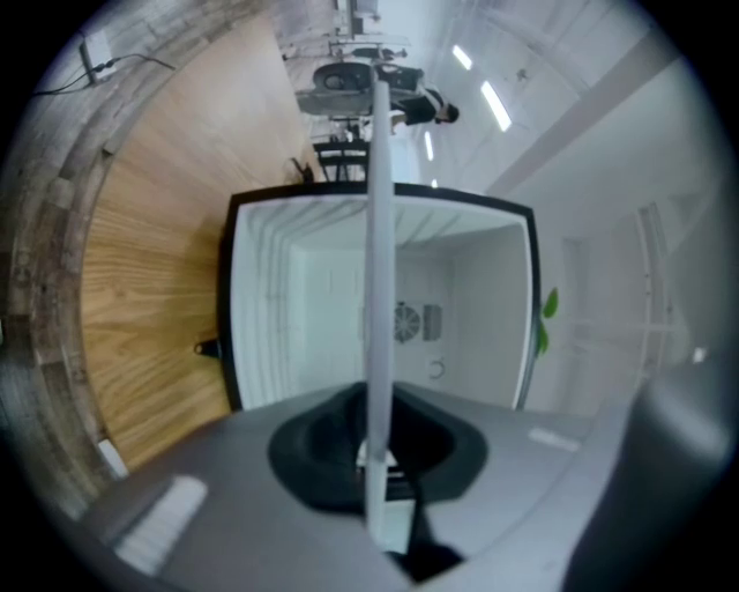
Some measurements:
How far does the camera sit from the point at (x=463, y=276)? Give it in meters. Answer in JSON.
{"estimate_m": 0.351}
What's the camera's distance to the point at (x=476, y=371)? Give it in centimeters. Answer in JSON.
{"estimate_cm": 29.5}
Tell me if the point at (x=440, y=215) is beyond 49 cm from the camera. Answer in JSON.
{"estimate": false}
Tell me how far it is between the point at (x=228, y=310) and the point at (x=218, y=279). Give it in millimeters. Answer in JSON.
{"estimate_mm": 59}
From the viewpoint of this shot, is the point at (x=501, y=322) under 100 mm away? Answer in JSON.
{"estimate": false}
